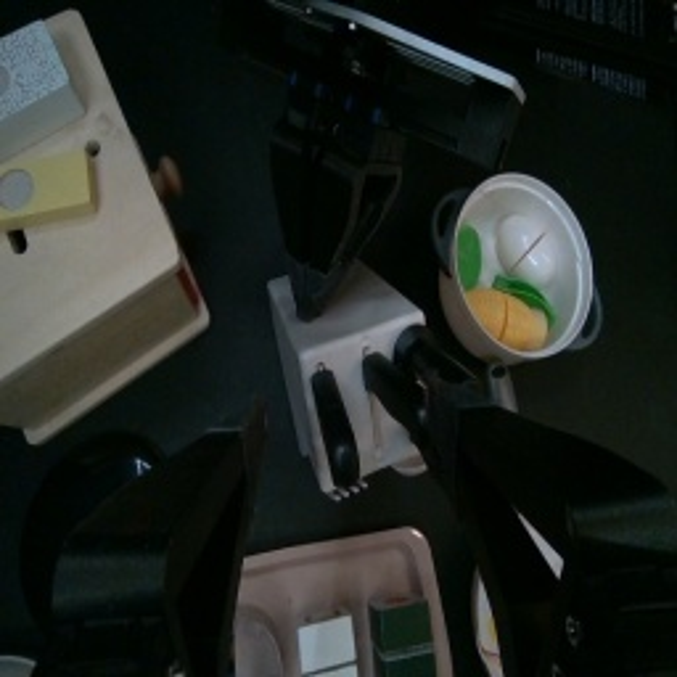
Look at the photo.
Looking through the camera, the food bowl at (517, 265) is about 35.1 cm away.
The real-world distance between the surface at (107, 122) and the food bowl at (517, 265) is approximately 30.9 cm.
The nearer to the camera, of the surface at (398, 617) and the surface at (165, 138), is the surface at (398, 617).
